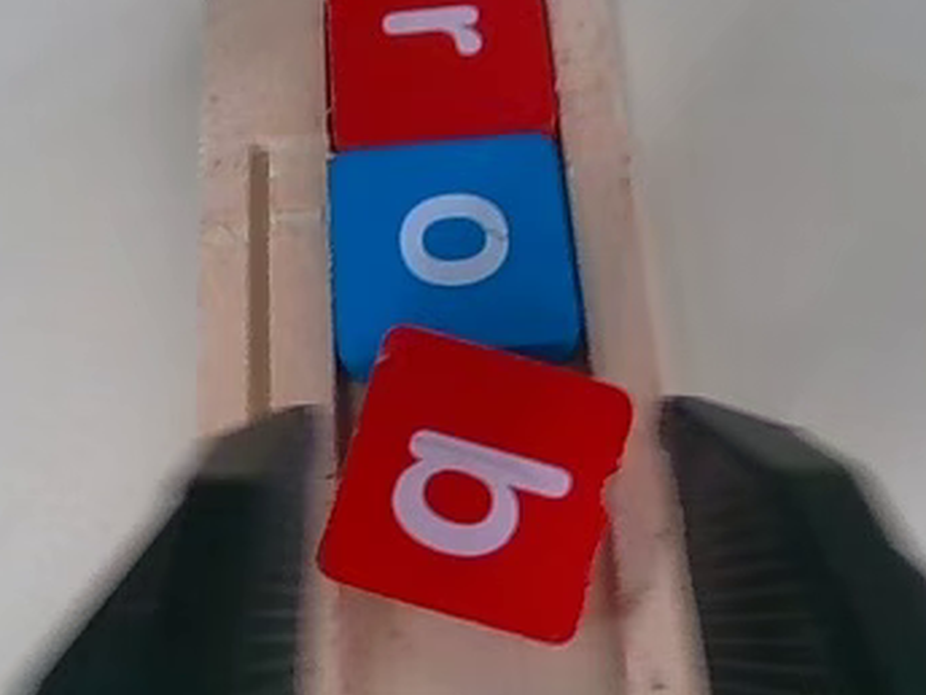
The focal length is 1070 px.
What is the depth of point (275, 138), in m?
0.146
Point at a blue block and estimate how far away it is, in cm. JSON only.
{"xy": [450, 241], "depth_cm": 13.0}
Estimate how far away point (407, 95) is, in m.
0.140
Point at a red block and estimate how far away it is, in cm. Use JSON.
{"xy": [483, 456], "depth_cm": 11.0}
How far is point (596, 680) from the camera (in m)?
0.119
